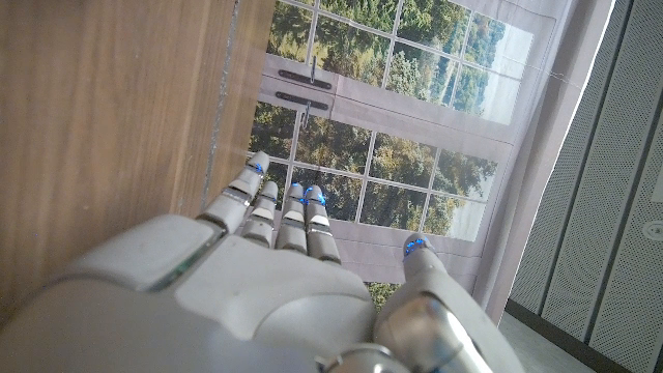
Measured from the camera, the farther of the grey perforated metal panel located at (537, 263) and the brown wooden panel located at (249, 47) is the grey perforated metal panel.
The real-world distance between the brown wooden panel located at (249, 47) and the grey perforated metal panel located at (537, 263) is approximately 164.2 cm.
